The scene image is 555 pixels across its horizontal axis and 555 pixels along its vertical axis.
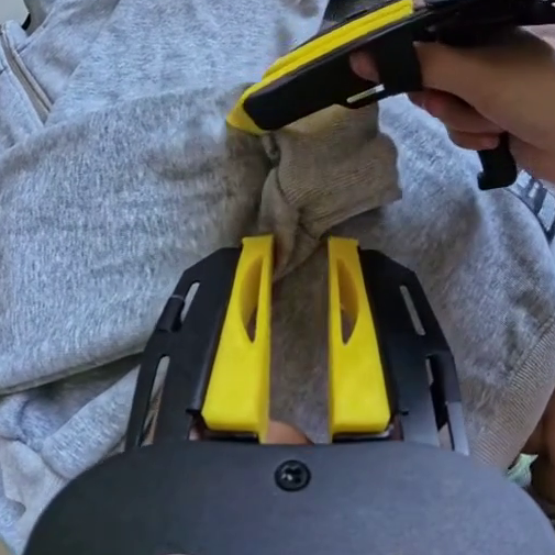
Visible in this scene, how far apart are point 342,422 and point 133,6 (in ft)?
1.301

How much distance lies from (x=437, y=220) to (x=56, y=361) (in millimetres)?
274

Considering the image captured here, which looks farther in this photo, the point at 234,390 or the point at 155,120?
the point at 155,120

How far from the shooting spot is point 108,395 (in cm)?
16.4

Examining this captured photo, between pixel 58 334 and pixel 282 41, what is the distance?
0.943 ft

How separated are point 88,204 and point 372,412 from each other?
225mm

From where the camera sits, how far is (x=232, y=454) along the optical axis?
0.054 meters

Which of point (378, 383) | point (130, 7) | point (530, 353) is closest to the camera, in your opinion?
point (378, 383)

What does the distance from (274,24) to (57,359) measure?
0.320 m

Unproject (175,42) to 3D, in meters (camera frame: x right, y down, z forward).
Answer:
(-0.100, -0.210, 0.220)

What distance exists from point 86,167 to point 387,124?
9.19 inches

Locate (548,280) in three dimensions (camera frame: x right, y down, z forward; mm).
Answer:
(189, 9, 164)

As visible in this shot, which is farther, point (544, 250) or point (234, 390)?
point (544, 250)

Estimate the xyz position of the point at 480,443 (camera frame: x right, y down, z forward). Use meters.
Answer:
(0.124, 0.110, 0.154)

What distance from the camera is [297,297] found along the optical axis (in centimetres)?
18.2

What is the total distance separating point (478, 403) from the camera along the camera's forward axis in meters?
0.159

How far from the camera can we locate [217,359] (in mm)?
79

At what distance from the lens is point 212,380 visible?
0.074m

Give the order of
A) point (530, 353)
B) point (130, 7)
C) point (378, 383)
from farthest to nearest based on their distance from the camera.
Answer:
point (130, 7) → point (530, 353) → point (378, 383)

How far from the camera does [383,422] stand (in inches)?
2.52

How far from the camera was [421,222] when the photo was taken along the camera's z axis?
184 mm

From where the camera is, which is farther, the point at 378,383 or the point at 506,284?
the point at 506,284

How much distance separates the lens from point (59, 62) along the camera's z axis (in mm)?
232
